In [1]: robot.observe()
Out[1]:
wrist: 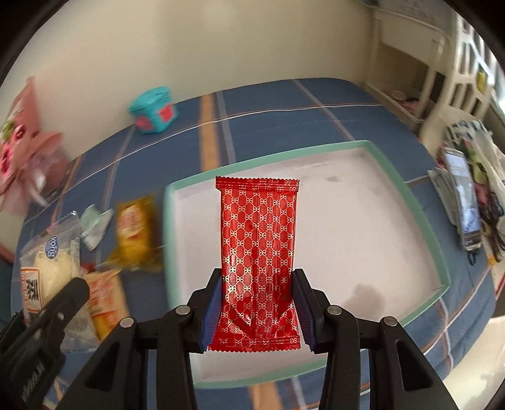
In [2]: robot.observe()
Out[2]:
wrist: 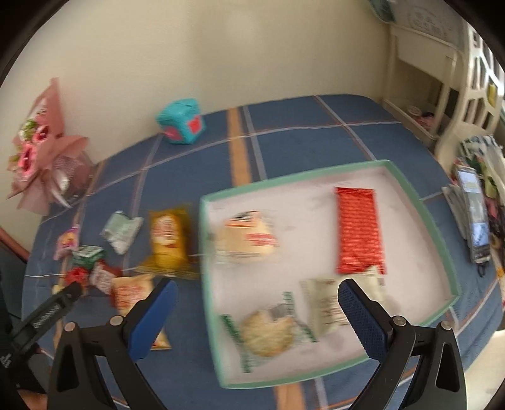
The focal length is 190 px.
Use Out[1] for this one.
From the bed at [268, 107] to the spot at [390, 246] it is 326mm.
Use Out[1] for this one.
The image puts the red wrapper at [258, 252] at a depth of 119mm.
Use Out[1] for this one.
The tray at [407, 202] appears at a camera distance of 195mm.
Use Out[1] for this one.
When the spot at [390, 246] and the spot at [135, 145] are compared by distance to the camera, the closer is the spot at [390, 246].
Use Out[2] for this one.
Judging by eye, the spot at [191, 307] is 208mm from the camera.
